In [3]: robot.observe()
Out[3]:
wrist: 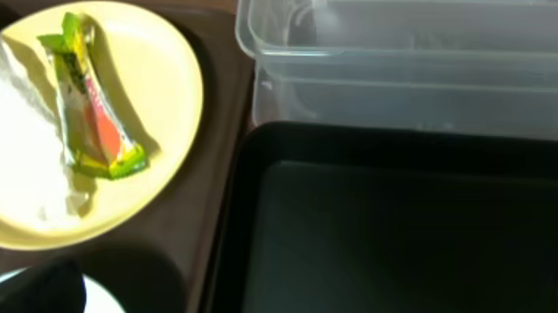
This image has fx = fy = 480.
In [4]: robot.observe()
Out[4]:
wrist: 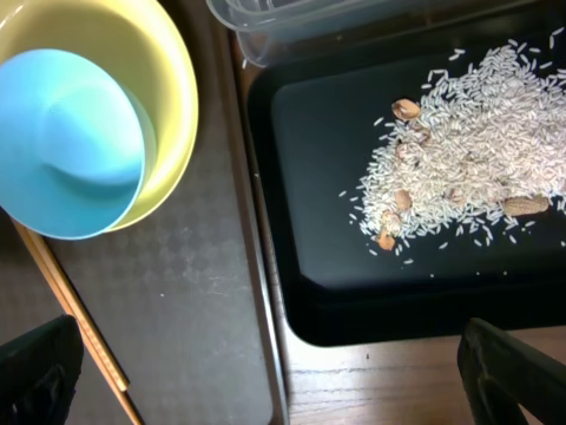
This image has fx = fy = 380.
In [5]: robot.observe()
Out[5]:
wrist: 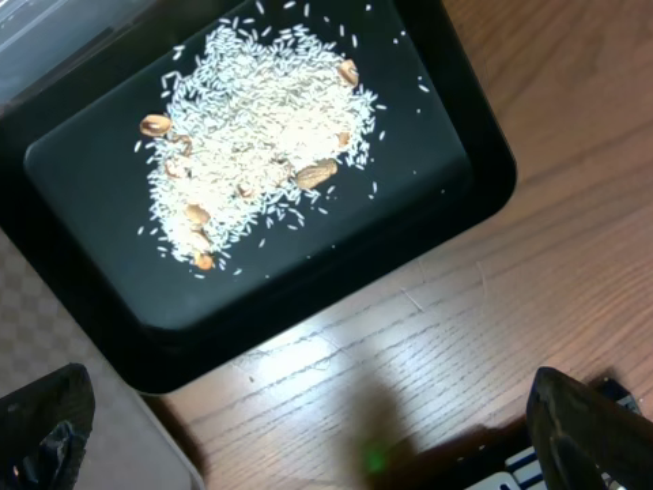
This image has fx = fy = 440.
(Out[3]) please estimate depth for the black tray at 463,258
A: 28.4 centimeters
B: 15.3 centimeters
A: 28.4 centimeters

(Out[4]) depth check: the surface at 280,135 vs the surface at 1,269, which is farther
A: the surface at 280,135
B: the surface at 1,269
B: the surface at 1,269

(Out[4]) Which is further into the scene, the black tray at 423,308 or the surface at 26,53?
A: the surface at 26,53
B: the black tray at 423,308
B: the black tray at 423,308

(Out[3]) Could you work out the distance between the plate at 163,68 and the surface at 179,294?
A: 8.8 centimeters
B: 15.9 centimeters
B: 15.9 centimeters

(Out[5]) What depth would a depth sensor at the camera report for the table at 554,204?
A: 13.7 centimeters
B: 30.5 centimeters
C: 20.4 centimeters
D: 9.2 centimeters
B: 30.5 centimeters

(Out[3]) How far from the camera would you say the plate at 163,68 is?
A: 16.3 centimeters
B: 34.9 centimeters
B: 34.9 centimeters

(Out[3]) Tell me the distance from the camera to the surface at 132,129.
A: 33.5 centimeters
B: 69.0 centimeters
A: 33.5 centimeters

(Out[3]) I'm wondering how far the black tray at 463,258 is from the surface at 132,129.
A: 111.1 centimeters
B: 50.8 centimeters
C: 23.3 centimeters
C: 23.3 centimeters

